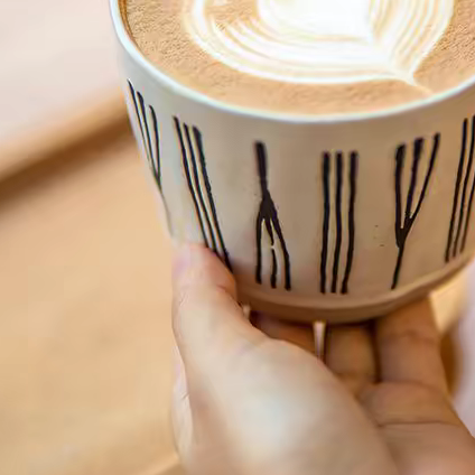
The camera is separated from the ceramic cup seen at x=338, y=167 by 35.7 centimetres.
The camera is separated from the cup base by 40.2 centimetres.
